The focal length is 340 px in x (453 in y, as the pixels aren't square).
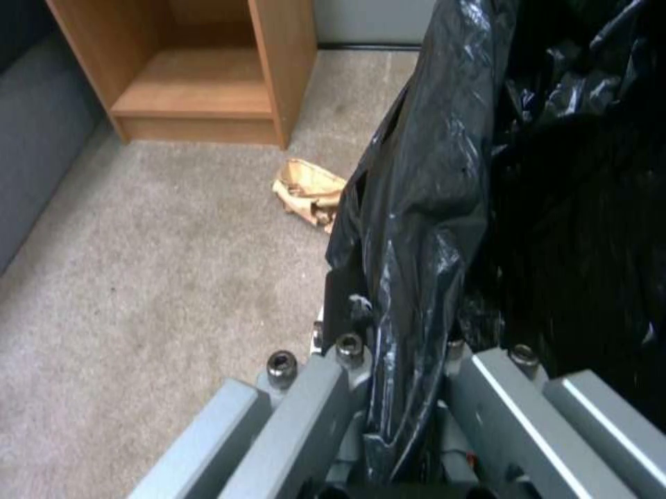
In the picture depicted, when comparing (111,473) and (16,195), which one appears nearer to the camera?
(111,473)

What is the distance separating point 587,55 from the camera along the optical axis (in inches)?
7.15

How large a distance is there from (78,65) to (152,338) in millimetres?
541

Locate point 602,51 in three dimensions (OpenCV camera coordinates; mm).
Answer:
(147, -85, 180)

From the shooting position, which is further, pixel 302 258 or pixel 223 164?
pixel 223 164

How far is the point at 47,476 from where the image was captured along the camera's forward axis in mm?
437

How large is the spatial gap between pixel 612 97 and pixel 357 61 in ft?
2.342

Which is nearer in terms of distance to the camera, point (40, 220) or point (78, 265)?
point (78, 265)

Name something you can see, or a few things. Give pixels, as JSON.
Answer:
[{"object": "black liner", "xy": [424, 229]}]

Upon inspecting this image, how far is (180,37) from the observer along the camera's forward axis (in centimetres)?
83.4

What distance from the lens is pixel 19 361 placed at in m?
0.520

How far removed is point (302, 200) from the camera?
556 mm

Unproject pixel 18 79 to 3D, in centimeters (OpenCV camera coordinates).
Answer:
(-57.1, -24.7, 60.6)

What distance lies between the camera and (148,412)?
0.463 metres

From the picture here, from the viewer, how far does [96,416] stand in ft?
1.533

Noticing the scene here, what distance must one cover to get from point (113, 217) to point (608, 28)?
744 mm

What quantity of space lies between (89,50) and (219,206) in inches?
14.14

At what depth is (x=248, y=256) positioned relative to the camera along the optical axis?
1.869ft
